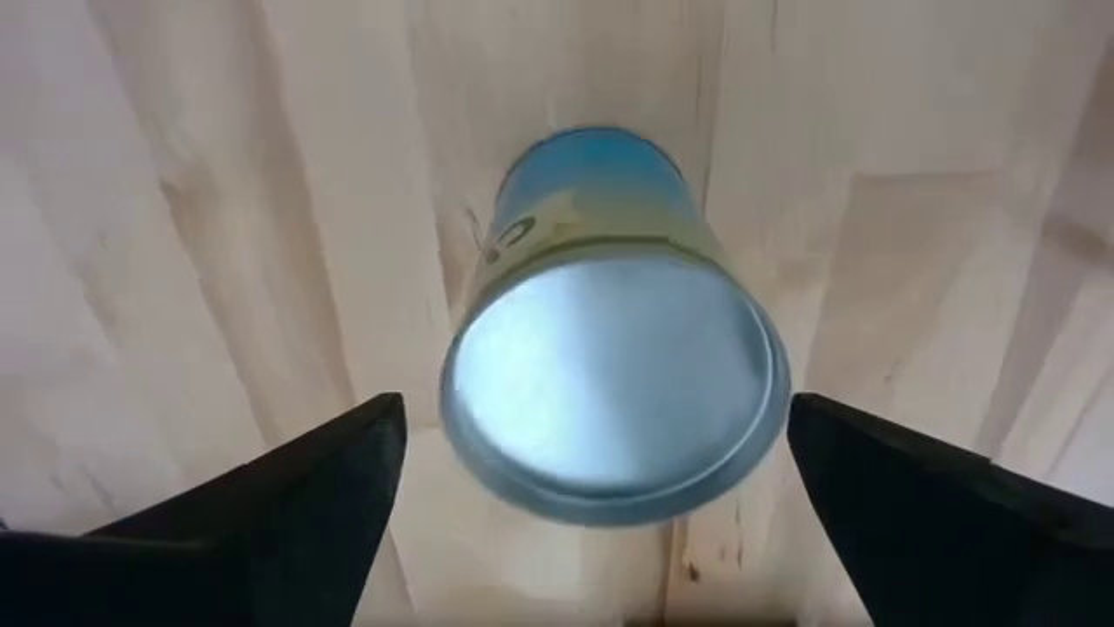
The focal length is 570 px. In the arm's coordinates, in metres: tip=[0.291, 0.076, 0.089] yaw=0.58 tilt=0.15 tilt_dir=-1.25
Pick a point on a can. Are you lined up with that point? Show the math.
Can: pixel (599, 377)
Where the gripper would land: (608, 395)
Error right in the image: about -0.003 m
Error up in the image: about 0.005 m
Image right, in the arm's axes = (cos(yaw), sin(yaw)) = (cos(0.58), sin(0.58)) = (0.836, 0.548)
Image up, in the arm's axes = (-sin(yaw), cos(yaw)) = (-0.548, 0.836)
Move = error right * image right + error up * image up = -0.003 * (0.836, 0.548) + 0.005 * (-0.548, 0.836) = (-0.005, 0.003) m
New position = tip + move = (0.291, 0.076) + (-0.005, 0.003) = (0.286, 0.079) m
Distance to move = sqrt((-0.005)^2 + 0.003^2) = 0.006 m
Lined up (within 0.02 m)? 0.006 < 0.02, so yes
